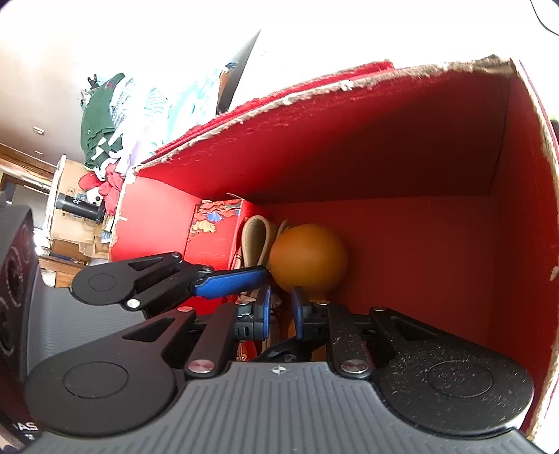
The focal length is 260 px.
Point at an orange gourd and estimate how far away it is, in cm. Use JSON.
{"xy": [307, 254], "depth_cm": 17.4}
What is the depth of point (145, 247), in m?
0.24
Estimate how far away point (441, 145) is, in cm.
11.9
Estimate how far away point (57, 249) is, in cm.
276.7
